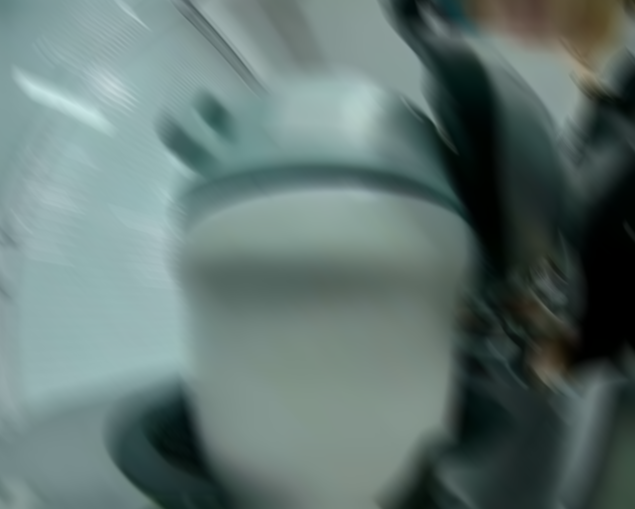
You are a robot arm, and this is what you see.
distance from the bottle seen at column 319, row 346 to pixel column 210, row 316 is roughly 40 mm
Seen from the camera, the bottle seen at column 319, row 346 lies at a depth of 50 mm.
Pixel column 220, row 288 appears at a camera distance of 59 mm.
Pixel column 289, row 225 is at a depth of 55 mm.
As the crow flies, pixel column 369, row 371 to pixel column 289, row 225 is 49 mm.
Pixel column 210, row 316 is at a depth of 60 mm.
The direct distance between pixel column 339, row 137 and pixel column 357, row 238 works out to 37 mm.
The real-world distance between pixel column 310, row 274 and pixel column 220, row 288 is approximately 31 mm.
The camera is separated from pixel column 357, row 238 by 54 mm.
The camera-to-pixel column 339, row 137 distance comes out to 62 mm.
